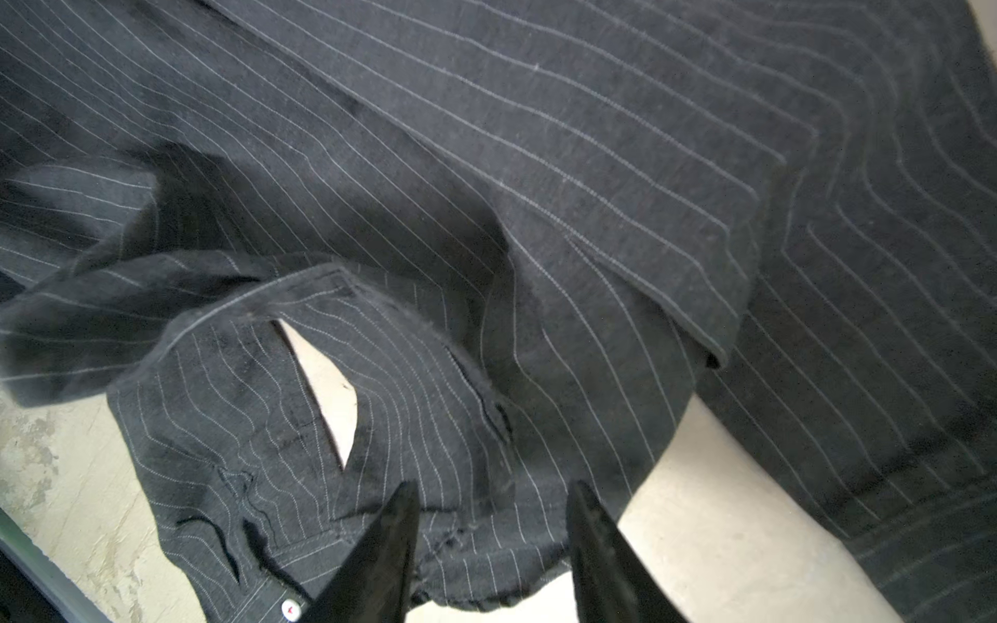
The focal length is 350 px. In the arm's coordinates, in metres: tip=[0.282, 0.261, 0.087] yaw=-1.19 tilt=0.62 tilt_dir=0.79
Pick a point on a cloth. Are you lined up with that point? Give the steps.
Cloth: pixel (566, 211)
Where the gripper would land if lowered straight down: (531, 440)
Gap right in the image ≈ 0.021 m
Gap up in the image ≈ 0.081 m
Image right, in the arm's axes = (cos(yaw), sin(yaw)) = (cos(-1.19), sin(-1.19)) = (0.372, -0.928)
Image up, in the arm's axes = (-sin(yaw), cos(yaw)) = (0.928, 0.372)
Move = gap right × image right + gap up × image up = 0.021 × (0.372, -0.928) + 0.081 × (0.928, 0.372) = (0.083, 0.011) m
New position = tip + move = (0.282, 0.261) + (0.083, 0.011) = (0.365, 0.272) m
Distance to move = √(0.083² + 0.011²) = 0.084 m
Lined up (within 0.02 m)? 0.084 ≥ 0.02, so no
